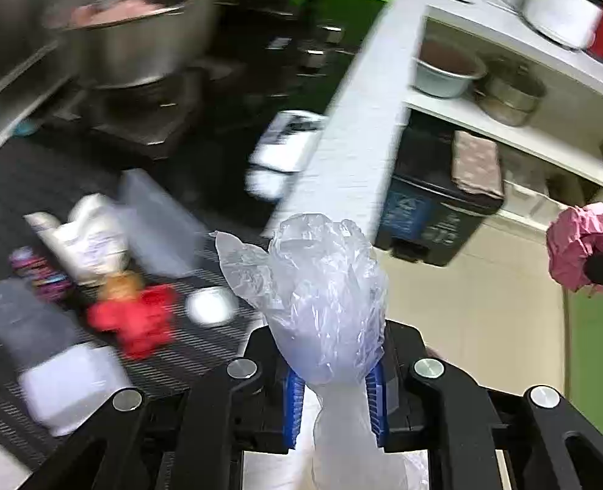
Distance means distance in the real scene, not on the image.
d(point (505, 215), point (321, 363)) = 150.2 centimeters
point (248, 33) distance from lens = 57.5 centimeters
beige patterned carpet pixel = not in frame
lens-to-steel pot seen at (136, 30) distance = 29.4 centimeters
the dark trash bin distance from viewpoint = 107.8 centimeters
